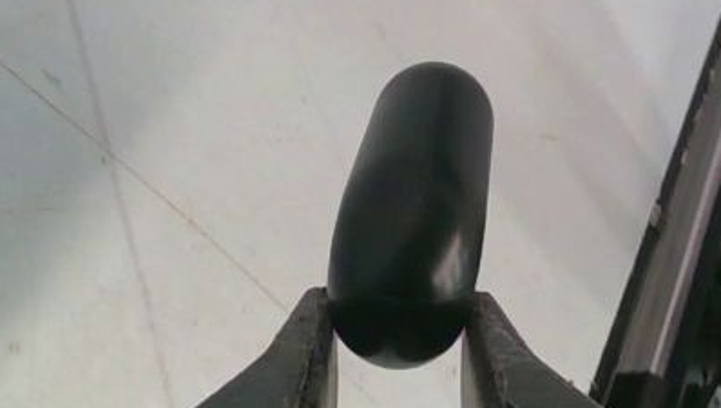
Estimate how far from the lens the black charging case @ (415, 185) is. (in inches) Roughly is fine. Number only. 5
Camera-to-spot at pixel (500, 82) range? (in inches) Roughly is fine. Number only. 13
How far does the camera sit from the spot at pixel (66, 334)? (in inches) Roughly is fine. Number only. 8
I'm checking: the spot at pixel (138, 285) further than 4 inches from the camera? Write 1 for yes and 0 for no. 1
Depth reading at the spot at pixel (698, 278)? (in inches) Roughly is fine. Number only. 15
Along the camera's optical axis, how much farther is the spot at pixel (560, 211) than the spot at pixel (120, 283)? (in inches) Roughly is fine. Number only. 5
